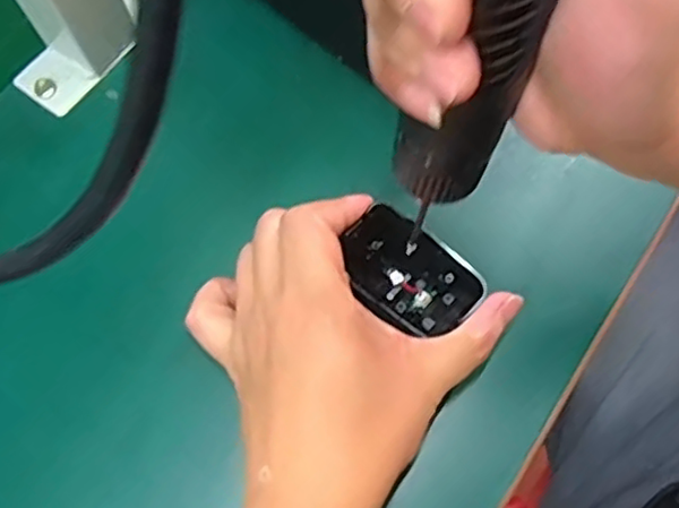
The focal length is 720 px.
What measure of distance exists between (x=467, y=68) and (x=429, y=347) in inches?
6.17

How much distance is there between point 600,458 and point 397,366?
0.237 m

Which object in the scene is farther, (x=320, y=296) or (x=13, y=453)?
(x=13, y=453)

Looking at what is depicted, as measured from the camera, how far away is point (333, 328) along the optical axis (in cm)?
29.4

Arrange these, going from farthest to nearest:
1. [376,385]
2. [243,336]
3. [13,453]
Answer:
1. [13,453]
2. [243,336]
3. [376,385]

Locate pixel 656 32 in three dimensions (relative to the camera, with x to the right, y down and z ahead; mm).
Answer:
(70, -49, 156)

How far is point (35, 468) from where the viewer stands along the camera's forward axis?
0.396 metres

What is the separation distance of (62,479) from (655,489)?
359 mm

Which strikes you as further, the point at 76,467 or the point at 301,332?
the point at 76,467

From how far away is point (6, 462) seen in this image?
1.286ft

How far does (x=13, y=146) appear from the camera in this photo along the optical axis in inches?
15.81

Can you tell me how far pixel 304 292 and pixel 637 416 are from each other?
0.289 m

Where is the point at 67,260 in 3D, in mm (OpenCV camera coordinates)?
(-156, 4, 416)

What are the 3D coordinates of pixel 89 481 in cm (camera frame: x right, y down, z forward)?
(-13.8, 12.6, 40.4)

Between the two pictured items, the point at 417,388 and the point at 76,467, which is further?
the point at 76,467

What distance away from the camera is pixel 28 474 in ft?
1.292

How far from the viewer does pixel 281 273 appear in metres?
0.312

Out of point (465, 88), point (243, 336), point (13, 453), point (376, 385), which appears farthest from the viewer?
point (13, 453)

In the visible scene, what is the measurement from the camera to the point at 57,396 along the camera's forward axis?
41.0cm

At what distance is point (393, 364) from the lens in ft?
0.990

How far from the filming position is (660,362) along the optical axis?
0.477 meters

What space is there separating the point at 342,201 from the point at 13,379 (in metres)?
0.217

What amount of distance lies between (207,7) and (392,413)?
0.266 meters
